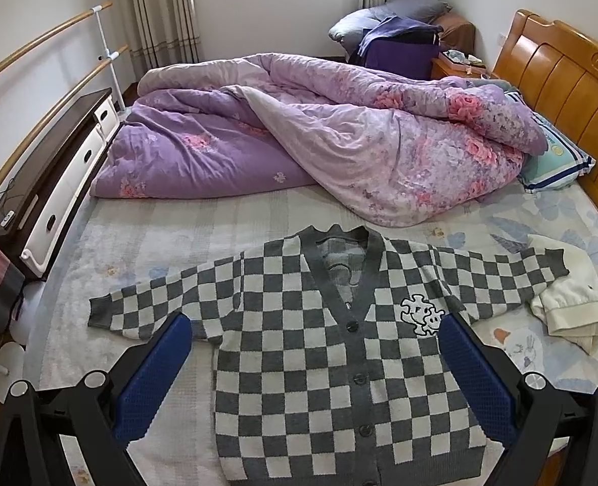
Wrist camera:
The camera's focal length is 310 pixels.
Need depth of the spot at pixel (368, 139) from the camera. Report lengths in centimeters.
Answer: 89.9 cm
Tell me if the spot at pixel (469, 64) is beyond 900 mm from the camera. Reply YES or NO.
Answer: YES
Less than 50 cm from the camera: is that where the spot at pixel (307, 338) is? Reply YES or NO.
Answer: NO
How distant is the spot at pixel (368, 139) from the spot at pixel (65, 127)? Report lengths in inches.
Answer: 78.6 in
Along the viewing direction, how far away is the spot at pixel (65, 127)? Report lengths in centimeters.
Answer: 156.5 cm
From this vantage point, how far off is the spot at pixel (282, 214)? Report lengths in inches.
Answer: 35.5 in
